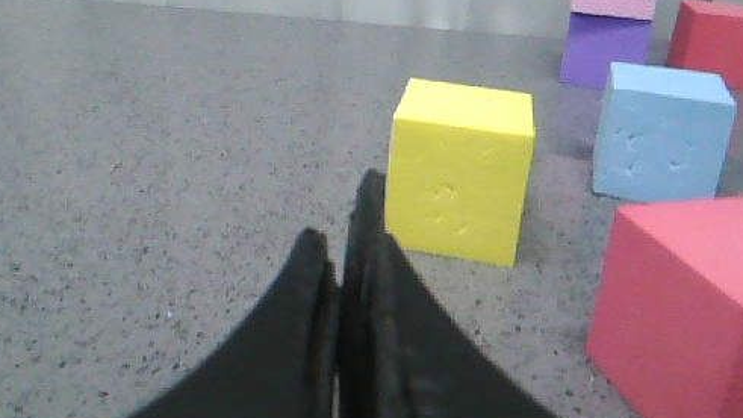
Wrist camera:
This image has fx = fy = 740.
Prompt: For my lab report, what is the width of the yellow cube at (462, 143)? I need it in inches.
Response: 2.3 inches or so.

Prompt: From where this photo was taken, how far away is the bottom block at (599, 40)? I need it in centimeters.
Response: 58.5 centimeters or so.

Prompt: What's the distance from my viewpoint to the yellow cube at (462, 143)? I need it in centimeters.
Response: Estimated at 31.5 centimeters.

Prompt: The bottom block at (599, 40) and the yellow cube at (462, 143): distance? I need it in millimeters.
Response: That's roughly 316 millimeters.

